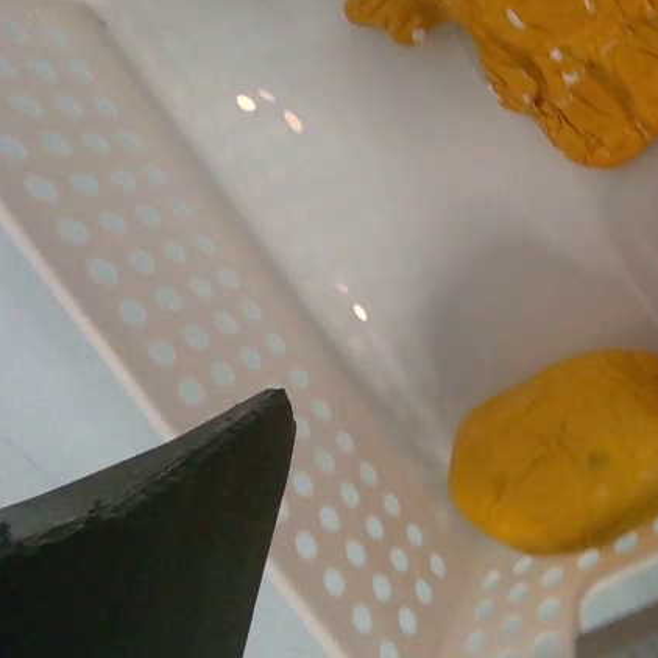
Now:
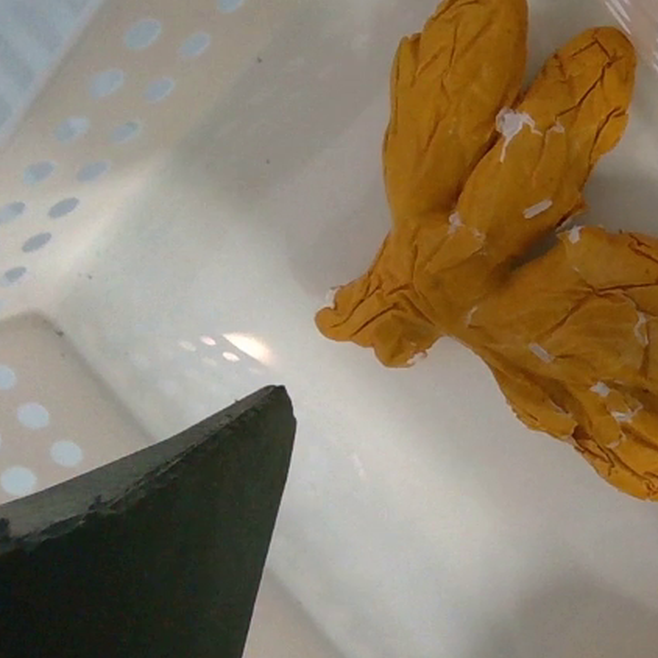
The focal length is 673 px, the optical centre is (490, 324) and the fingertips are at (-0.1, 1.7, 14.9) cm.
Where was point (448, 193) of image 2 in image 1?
out of view
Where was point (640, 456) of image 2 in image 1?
[582, 115]
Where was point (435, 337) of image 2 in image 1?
[435, 10]
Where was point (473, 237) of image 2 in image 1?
out of view
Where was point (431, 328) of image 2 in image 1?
[433, 0]
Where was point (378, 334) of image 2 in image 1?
[393, 9]
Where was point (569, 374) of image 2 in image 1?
[534, 41]
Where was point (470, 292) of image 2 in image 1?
out of view
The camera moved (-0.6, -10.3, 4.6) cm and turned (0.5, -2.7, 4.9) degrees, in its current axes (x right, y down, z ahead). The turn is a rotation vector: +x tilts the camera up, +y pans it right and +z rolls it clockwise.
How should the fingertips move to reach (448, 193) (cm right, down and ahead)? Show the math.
In image 1: out of view, so can't triangulate
Depth: about 15.2 cm
Right of the camera = (x - centre x) * depth / focal length = (448 - 490) * 15.2 / 673 = -0.9 cm
Down from the camera = (y - centre y) * depth / focal length = (193 - 324) * 15.2 / 673 = -3.0 cm
Offset = (right, down, depth) - fingertips = (-0.9, -3.0, 15.2) - (-0.1, 1.7, 14.9) = (-0.8, -4.7, 0.3) cm
Would the fingertips close on that exact spot? no
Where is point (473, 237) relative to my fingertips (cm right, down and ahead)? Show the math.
In image 1: out of view, so can't triangulate
Depth: about 15.0 cm
Right of the camera = (x - centre x) * depth / focal length = (473 - 490) * 15.0 / 673 = -0.4 cm
Down from the camera = (y - centre y) * depth / focal length = (237 - 324) * 15.0 / 673 = -1.9 cm
Offset = (right, down, depth) - fingertips = (-0.4, -1.9, 15.0) - (-0.1, 1.7, 14.9) = (-0.3, -3.6, 0.1) cm
Would the fingertips close on that exact spot? no
